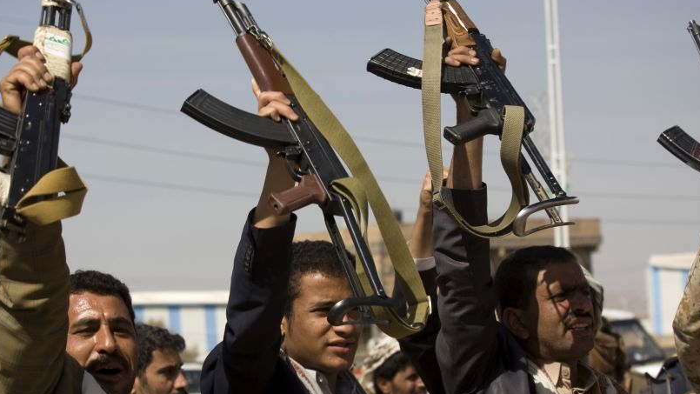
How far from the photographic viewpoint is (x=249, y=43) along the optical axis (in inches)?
151

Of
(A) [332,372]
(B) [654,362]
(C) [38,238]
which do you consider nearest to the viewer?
(C) [38,238]

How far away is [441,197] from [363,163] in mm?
406

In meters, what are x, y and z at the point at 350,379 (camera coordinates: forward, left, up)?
(4.14, 0.00, -0.66)

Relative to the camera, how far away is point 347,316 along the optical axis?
3.76m

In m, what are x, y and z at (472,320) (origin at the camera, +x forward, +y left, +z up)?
(4.03, -0.43, -0.43)

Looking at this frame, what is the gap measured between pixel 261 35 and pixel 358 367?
8388 millimetres

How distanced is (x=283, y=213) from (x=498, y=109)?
3.64 feet

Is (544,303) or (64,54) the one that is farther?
(544,303)

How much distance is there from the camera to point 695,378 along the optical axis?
474 centimetres

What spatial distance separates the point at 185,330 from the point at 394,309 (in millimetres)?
24482

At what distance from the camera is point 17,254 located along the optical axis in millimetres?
2983

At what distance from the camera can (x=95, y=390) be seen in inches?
139

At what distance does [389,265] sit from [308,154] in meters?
25.8

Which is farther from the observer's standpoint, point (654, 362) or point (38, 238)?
point (654, 362)

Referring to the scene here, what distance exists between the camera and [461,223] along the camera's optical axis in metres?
3.89

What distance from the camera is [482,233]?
12.8 ft

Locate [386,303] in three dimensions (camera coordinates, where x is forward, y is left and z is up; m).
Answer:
(3.31, -0.11, -0.31)

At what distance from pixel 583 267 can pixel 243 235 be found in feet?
5.84

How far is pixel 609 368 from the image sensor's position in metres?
7.09

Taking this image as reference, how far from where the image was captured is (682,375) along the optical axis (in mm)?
6518

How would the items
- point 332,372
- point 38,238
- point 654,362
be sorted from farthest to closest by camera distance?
point 654,362
point 332,372
point 38,238

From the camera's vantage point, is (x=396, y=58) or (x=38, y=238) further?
(x=396, y=58)
